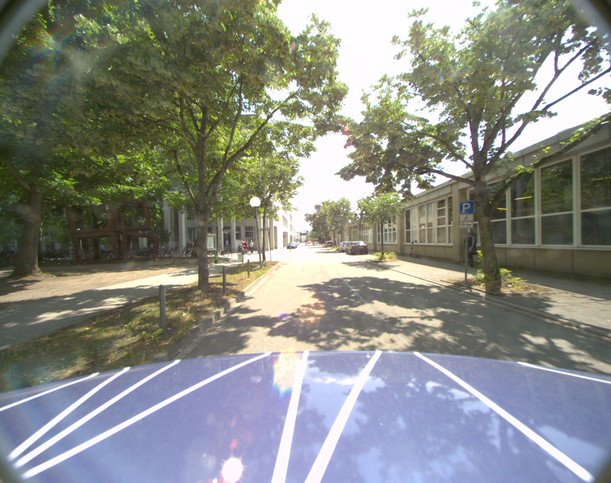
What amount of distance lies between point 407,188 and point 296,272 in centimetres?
693

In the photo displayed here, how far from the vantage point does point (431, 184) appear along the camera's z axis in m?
8.38

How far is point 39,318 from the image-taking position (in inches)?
184

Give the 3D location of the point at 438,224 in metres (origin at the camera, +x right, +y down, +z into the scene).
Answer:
(8.98, -1.30, 14.65)

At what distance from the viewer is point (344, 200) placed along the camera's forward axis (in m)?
33.1

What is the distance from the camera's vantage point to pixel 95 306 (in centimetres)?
552

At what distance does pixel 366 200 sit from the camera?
53.2 feet

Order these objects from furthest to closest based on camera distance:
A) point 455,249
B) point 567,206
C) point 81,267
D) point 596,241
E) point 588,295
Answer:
point 81,267, point 455,249, point 567,206, point 596,241, point 588,295

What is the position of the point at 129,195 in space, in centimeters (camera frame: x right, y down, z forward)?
(-922, -252, 1117)

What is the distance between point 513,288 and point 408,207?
12.8m

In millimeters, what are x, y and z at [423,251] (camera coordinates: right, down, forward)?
(8881, 610, 16265)

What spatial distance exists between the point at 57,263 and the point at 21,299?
1759cm

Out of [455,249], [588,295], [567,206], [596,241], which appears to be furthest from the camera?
[455,249]

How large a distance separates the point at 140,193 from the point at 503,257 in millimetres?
18121

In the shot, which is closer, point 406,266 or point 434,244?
point 406,266

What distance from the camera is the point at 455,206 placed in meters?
12.2

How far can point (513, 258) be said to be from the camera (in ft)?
30.1

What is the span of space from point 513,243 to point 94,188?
17.4 meters

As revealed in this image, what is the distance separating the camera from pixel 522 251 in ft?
28.9

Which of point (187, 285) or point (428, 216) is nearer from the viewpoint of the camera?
point (187, 285)

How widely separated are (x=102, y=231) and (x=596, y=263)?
25.1 m

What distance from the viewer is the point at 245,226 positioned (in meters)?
40.7

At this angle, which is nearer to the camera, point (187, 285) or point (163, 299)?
point (163, 299)
